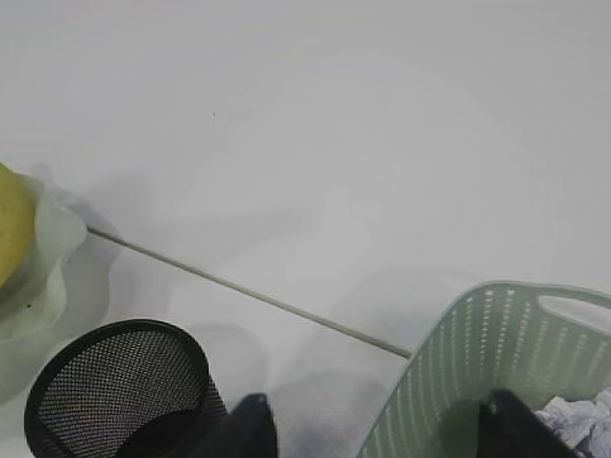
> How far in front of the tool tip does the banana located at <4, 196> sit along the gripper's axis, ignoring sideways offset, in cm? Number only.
32.4
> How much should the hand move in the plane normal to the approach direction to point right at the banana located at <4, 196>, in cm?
left 24.9, down 5.3
